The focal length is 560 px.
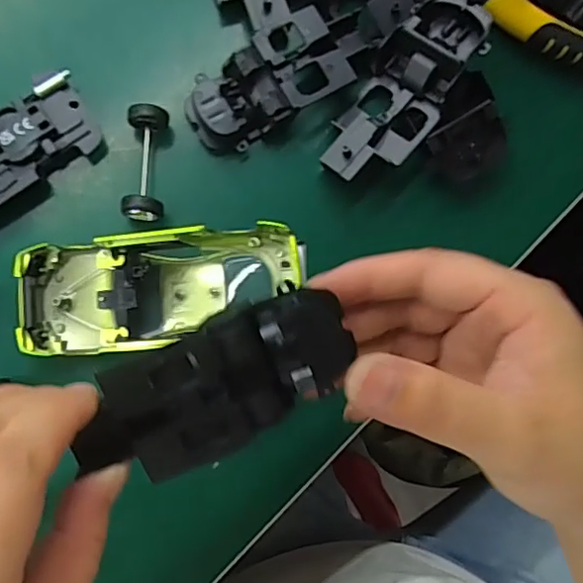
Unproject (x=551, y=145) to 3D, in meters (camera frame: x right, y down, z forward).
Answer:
(0.144, -0.081, 0.315)

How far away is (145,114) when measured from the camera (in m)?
0.28

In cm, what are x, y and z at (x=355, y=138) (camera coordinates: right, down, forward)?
(3.2, -7.7, 28.4)

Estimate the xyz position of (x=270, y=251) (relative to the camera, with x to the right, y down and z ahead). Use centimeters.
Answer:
(-1.0, -1.8, 26.2)

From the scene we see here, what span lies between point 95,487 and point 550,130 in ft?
0.96

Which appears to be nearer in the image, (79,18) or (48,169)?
(48,169)

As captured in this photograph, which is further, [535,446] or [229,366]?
[229,366]

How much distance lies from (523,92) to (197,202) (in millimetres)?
187

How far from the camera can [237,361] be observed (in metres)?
0.18

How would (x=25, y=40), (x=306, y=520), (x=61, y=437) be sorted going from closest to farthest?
(x=61, y=437) → (x=25, y=40) → (x=306, y=520)

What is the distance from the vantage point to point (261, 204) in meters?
0.30

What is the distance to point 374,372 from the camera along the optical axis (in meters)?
0.16

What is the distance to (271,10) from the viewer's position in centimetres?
28.9

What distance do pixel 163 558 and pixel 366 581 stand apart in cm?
17.0

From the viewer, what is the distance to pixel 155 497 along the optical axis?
267 millimetres

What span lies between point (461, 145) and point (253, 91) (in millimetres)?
111

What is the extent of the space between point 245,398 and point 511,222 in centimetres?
19.3

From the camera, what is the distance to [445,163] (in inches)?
11.71

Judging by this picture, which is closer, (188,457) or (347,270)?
(188,457)

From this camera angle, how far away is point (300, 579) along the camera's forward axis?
387mm

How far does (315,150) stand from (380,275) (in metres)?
0.12

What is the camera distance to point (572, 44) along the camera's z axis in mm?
302

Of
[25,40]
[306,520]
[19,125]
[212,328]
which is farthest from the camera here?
[306,520]
